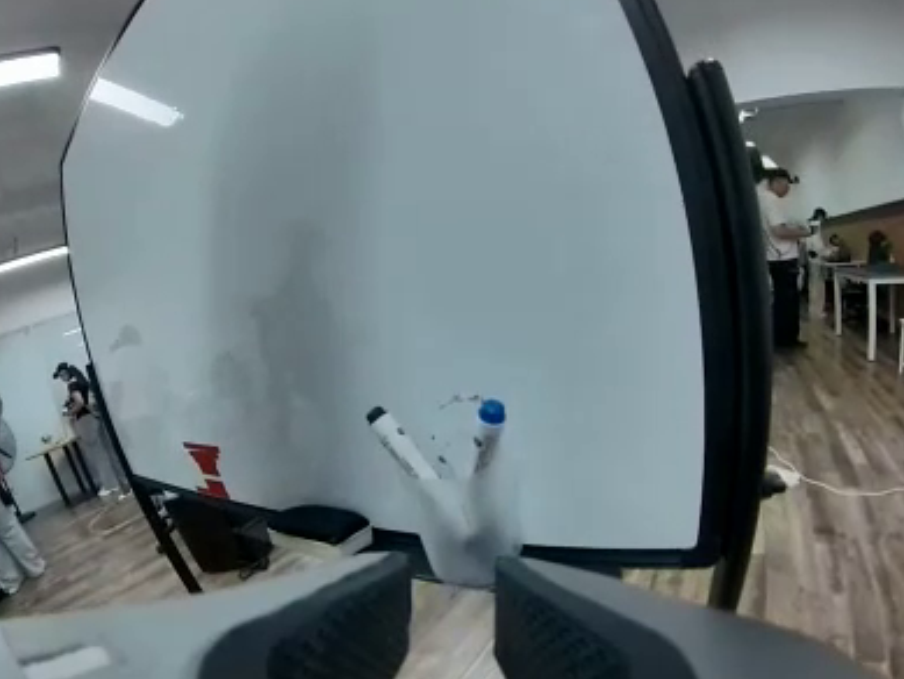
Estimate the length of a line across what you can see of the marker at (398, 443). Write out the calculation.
True span: about 5.9 cm
Edges: (373, 410), (423, 477)
Apparent span = sqrt((423 - 373)^2 + (477 - 410)^2) = 84 px
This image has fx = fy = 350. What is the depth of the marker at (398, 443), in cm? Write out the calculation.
Distance from the camera = focal length * true span / apparent span = 350 * 5.9 / 84 = 24.6 cm
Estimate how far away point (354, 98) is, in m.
0.233
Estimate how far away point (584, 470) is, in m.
0.255
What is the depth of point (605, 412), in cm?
23.7
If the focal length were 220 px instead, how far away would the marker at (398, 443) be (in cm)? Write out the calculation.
Distance from the camera = focal length * true span / apparent span = 220 * 5.9 / 84 = 15.5 cm
